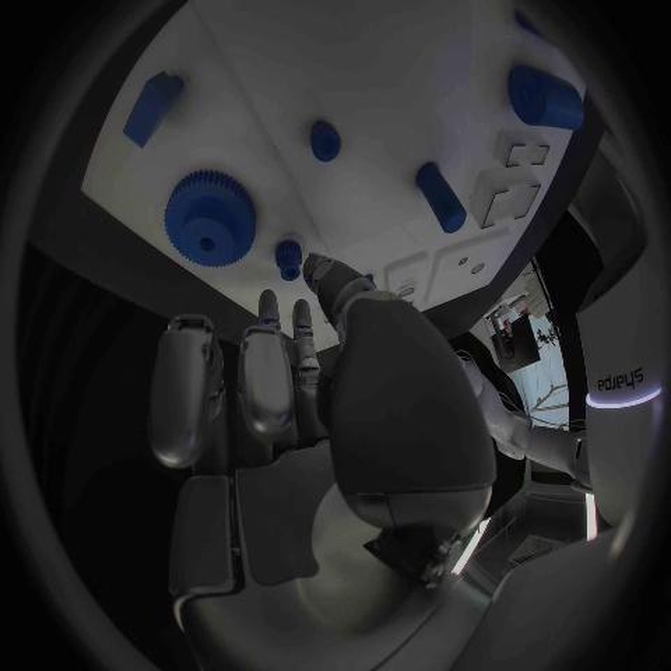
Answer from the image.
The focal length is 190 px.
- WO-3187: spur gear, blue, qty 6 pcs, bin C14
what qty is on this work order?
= 6 pcs
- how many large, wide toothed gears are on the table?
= One
- Looking at this photo, what's the depth of the point at 311,181? In cm, please.
= 9.2
- What depth does the camera see the blue gear at 206,217 at? In cm, please.
= 8.3
- the point at 354,132 vs the small blue peg at 288,257, which is further away
= small blue peg at 288,257
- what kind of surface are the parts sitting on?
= A white tabletop
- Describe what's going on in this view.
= A dark robotic hand is reaching toward a small blue toothed part on a white work surface. Other blue parts are spread around it, including a big gear and some cylindrical pieces. Part of a robot marked "sharpa" shows on the right, and the image is dim with a fisheye look.
